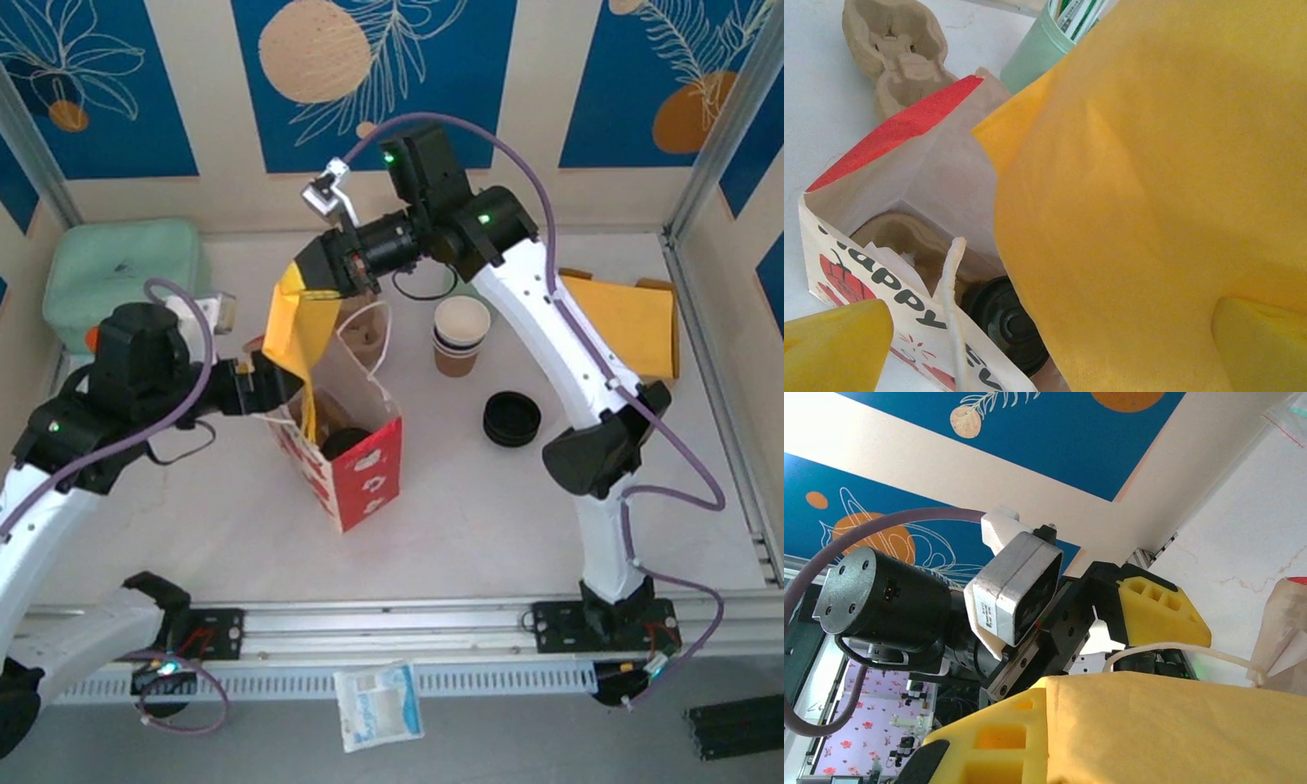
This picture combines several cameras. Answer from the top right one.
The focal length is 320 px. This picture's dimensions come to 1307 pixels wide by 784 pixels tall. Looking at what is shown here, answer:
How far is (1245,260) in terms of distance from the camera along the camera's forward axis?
0.309 feet

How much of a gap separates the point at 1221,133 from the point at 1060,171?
0.193ft

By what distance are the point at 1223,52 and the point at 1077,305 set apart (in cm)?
10.5

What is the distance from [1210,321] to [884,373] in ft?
1.083

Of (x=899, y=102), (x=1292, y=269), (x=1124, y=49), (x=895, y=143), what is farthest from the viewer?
(x=899, y=102)

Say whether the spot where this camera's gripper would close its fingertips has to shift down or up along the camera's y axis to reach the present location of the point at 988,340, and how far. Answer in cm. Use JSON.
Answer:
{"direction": "down", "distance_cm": 2.7}

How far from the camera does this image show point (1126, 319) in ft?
0.397

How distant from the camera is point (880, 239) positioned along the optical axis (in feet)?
1.087

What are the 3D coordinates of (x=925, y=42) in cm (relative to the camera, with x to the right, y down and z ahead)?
(-15.6, -19.8, 41.4)

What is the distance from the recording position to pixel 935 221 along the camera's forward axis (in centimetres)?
34.4

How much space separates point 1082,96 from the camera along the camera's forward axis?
0.405 feet

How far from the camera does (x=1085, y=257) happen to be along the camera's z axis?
0.129m

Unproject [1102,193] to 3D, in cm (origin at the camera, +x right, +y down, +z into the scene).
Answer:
(2.1, -0.1, 12.1)

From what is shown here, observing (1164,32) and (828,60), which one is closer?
(1164,32)

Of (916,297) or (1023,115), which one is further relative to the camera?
(1023,115)

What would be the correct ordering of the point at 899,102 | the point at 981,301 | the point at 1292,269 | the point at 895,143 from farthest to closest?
the point at 899,102
the point at 981,301
the point at 895,143
the point at 1292,269

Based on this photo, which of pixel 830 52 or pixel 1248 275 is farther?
pixel 830 52

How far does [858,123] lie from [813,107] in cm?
4.9

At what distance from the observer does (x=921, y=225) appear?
0.347 m

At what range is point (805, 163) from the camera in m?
0.345

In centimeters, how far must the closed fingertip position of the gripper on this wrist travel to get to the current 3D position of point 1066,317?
4.9

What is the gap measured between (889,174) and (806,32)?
30.5 centimetres

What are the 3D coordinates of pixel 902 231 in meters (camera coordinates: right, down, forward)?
(-0.153, 0.038, 0.341)

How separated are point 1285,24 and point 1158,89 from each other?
0.036 meters

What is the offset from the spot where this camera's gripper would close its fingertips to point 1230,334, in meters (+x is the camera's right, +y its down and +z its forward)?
(0.048, 0.002, -0.008)

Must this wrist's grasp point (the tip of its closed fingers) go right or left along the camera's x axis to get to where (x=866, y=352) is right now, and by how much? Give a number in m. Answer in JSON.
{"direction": "left", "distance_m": 0.048}

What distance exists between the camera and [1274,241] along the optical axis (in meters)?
0.089
